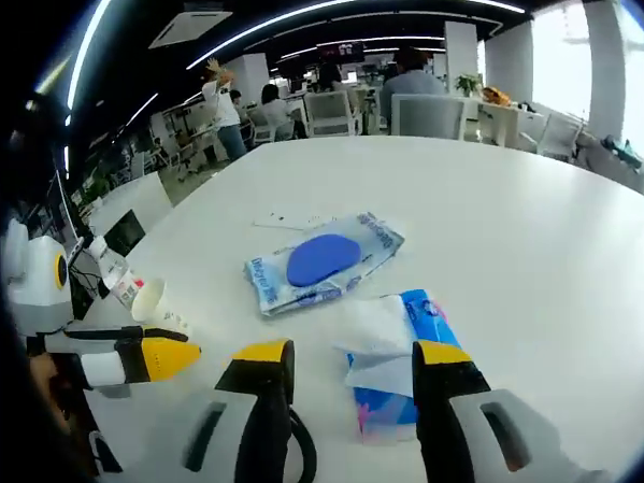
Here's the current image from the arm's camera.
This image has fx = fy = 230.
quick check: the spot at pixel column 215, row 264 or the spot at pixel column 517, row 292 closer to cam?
Should be the spot at pixel column 517, row 292.
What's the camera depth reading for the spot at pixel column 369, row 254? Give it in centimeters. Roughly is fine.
The spot at pixel column 369, row 254 sits about 31 cm away.
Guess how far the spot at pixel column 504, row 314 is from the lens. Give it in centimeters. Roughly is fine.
The depth is 20 cm.
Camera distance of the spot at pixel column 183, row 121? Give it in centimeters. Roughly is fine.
The camera is 399 cm from the spot at pixel column 183, row 121.
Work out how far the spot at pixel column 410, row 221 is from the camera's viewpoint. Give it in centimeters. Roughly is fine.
It's 38 cm away.
